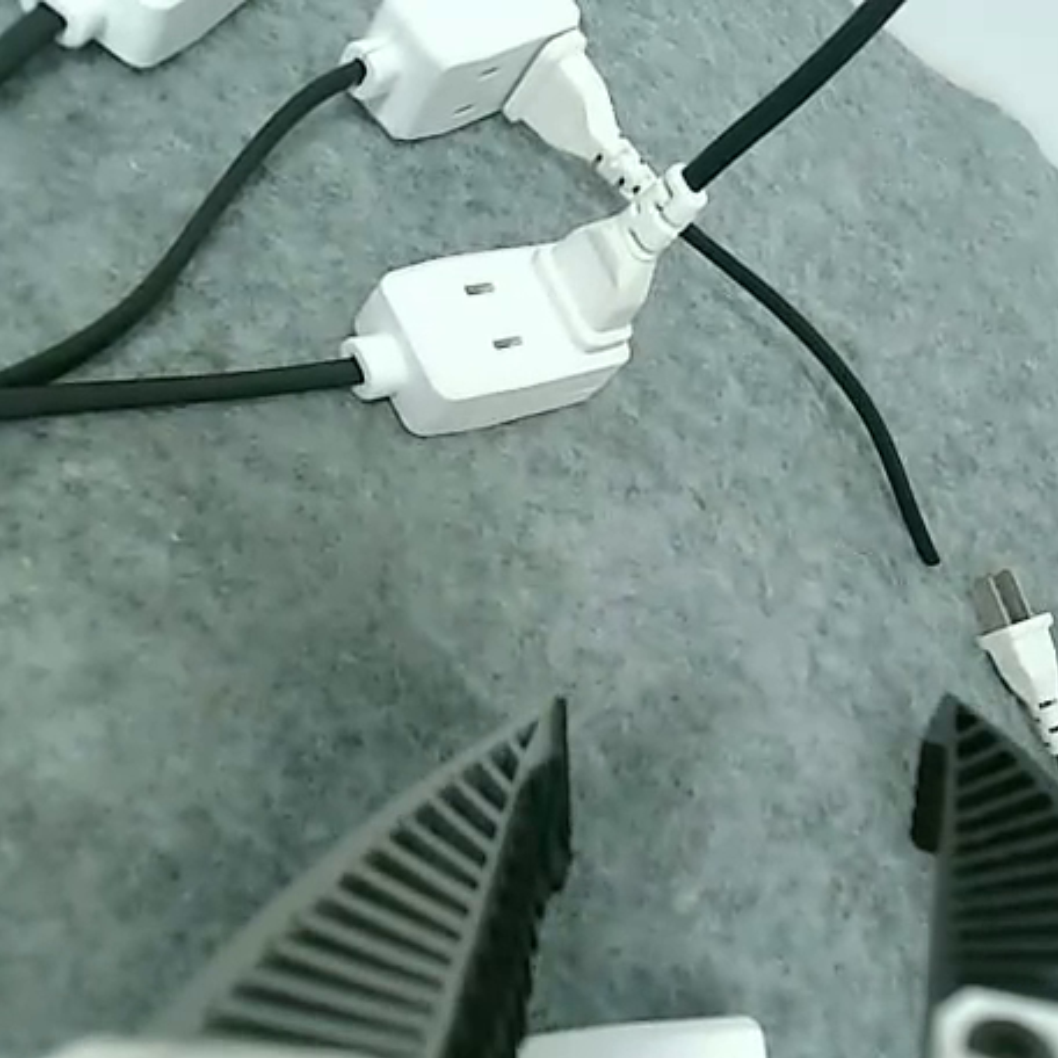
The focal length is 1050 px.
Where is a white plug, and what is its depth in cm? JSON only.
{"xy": [488, 337], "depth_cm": 17.1}
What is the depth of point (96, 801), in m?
0.126
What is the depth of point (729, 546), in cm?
20.0
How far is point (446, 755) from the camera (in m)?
0.156
